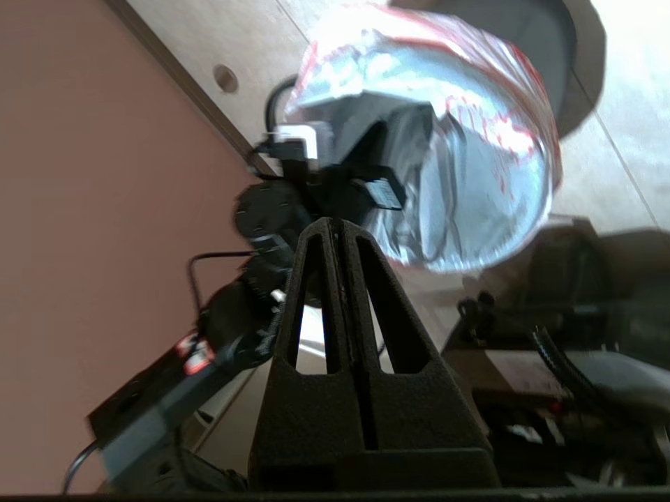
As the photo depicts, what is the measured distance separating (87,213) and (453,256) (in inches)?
24.52

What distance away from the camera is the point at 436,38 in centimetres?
36.1

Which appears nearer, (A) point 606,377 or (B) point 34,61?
(A) point 606,377

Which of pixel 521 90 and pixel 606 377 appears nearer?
pixel 521 90

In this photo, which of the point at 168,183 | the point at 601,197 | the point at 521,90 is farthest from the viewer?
the point at 168,183

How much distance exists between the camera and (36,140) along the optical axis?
2.370 feet

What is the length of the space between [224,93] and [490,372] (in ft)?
2.36

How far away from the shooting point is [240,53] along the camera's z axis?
2.667 feet

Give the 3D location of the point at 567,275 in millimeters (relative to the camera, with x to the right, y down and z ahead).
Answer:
(333, 35, 673)

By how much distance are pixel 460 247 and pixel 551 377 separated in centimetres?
24.1

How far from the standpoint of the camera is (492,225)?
451 millimetres

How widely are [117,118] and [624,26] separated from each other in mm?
785

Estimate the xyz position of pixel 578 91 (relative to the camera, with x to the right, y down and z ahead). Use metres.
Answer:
(0.303, -0.200, 0.585)

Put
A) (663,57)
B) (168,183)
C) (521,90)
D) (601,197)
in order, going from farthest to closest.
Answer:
1. (168,183)
2. (601,197)
3. (663,57)
4. (521,90)

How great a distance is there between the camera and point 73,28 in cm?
78.7

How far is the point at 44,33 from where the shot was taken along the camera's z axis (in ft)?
2.47

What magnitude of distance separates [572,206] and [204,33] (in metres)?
0.70

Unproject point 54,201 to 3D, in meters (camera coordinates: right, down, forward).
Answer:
(-0.475, -0.084, 0.725)

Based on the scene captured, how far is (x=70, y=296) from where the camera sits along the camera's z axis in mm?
715

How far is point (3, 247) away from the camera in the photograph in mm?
667

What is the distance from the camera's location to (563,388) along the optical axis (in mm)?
582

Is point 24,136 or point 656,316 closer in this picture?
point 656,316

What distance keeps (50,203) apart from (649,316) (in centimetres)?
87.2
